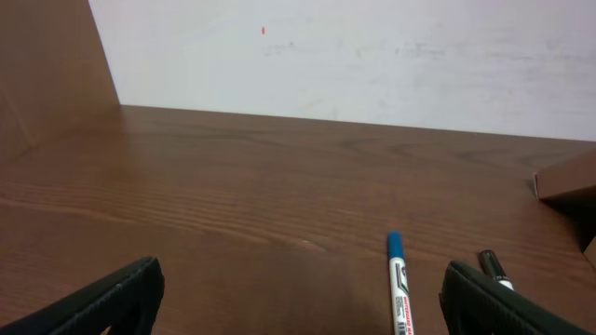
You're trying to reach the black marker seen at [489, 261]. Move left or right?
Right.
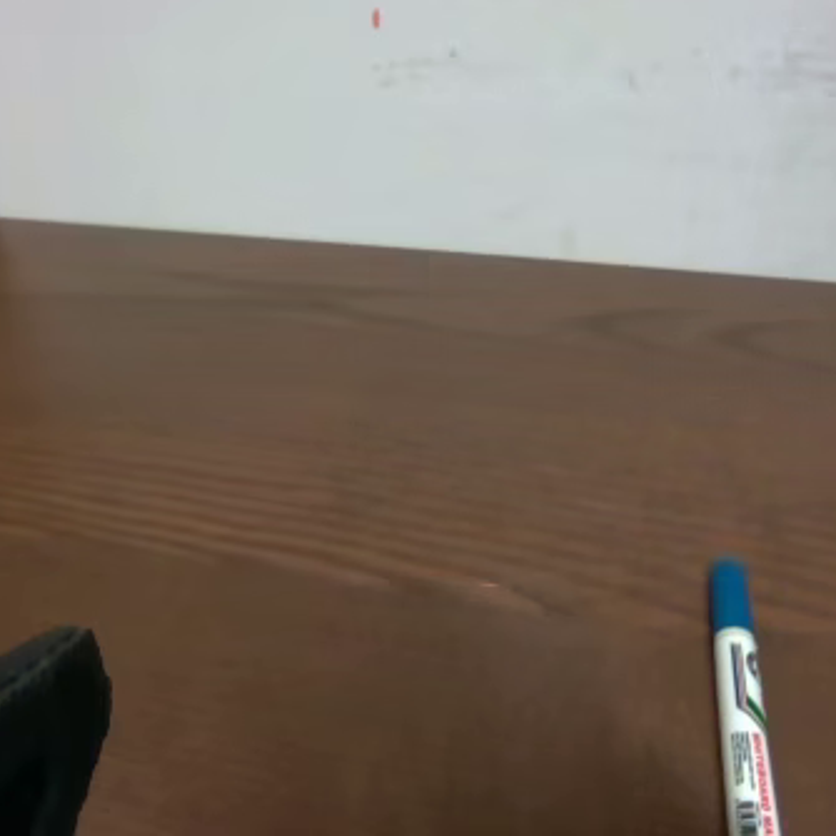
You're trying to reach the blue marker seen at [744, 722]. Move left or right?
Right.
